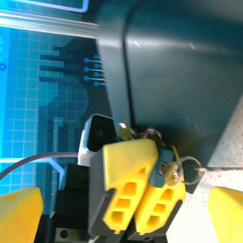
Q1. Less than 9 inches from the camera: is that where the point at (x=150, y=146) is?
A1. Yes.

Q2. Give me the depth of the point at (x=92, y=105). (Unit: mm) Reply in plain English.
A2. Relative to the camera, the point at (x=92, y=105) sits at a depth of 755 millimeters.

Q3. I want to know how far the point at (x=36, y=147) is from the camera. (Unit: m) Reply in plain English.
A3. The range from the camera to the point at (x=36, y=147) is 0.687 meters.

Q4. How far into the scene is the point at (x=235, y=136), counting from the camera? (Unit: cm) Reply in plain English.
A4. In camera coordinates, the point at (x=235, y=136) has a depth of 22.5 centimeters.

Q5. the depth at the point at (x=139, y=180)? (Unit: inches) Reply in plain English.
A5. The distance between the lens and the point at (x=139, y=180) is 4.7 inches.

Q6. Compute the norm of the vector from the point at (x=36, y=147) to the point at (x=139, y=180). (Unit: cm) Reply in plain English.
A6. The Euclidean distance from the point at (x=36, y=147) to the point at (x=139, y=180) measures 64.7 centimeters.

